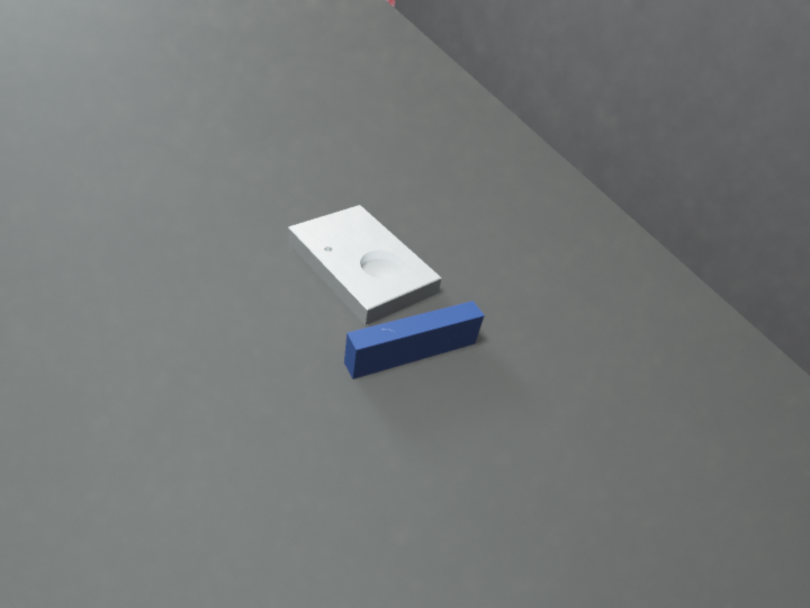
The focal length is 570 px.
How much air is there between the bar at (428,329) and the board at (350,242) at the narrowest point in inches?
Roughly 0.7 inches.
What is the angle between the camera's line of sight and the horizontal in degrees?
Roughly 43 degrees.
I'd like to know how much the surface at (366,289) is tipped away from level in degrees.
Roughly 0 degrees.
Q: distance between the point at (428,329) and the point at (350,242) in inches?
Roughly 2.9 inches.
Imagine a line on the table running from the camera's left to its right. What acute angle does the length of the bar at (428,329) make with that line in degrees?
Roughly 26 degrees.
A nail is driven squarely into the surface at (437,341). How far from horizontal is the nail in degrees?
Roughly 0 degrees.
